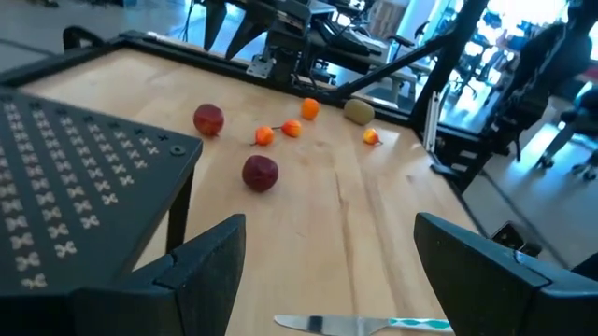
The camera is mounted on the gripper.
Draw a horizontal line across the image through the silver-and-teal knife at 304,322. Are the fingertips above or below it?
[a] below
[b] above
[b]
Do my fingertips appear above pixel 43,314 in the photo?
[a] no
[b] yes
[b]
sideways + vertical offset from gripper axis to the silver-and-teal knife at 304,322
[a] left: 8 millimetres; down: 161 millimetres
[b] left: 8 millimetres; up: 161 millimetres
[a]
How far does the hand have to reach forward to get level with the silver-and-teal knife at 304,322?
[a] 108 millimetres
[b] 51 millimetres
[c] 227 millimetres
[a]
